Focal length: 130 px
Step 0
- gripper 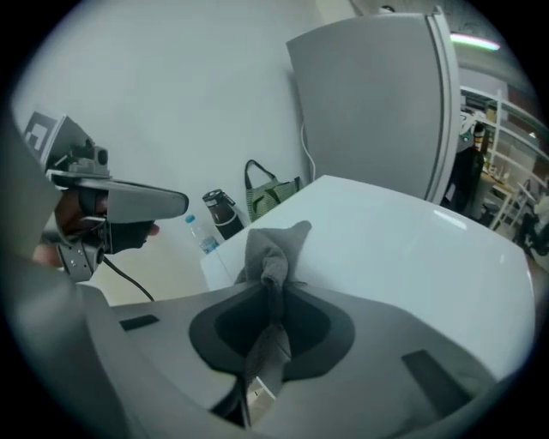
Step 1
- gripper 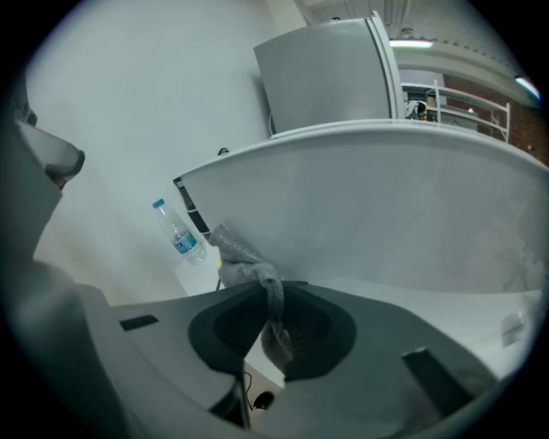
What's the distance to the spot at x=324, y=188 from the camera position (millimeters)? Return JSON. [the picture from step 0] {"answer_mm": 249}
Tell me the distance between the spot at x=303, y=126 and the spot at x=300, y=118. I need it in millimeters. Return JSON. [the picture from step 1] {"answer_mm": 42}
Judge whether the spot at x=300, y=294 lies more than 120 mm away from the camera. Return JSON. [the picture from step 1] {"answer": false}
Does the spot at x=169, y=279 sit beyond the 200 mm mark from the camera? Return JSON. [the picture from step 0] {"answer": true}
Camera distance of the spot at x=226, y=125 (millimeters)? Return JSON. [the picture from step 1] {"answer_mm": 474}
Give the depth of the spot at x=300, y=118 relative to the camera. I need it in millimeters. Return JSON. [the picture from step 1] {"answer_mm": 474}
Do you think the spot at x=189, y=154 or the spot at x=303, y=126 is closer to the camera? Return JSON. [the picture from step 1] {"answer": "spot at x=189, y=154"}
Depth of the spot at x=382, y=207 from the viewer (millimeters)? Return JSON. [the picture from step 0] {"answer_mm": 173}
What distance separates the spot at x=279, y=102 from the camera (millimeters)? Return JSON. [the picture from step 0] {"answer_mm": 491}
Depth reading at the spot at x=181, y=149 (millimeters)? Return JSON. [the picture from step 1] {"answer_mm": 356}
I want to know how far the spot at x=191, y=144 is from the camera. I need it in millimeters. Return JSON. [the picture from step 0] {"answer_mm": 369}
